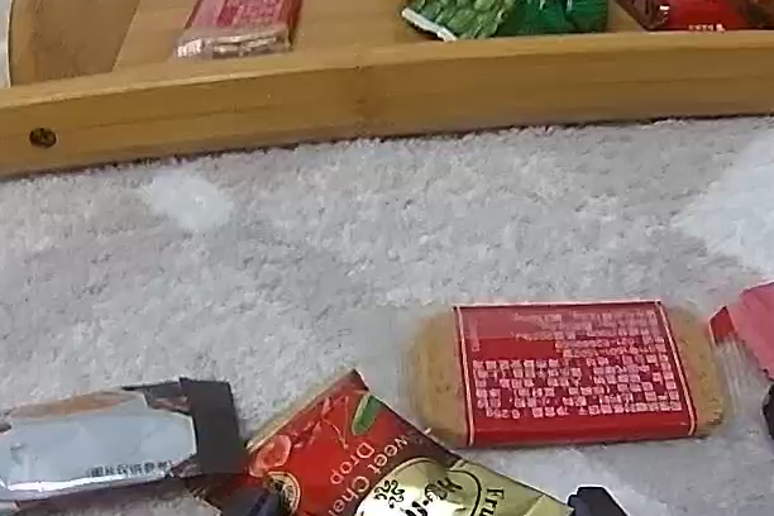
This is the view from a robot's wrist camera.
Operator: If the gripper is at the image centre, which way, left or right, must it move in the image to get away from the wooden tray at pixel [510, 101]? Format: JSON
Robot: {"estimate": "left"}
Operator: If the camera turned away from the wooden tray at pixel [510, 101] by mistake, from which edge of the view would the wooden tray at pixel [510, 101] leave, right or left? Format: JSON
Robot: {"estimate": "right"}
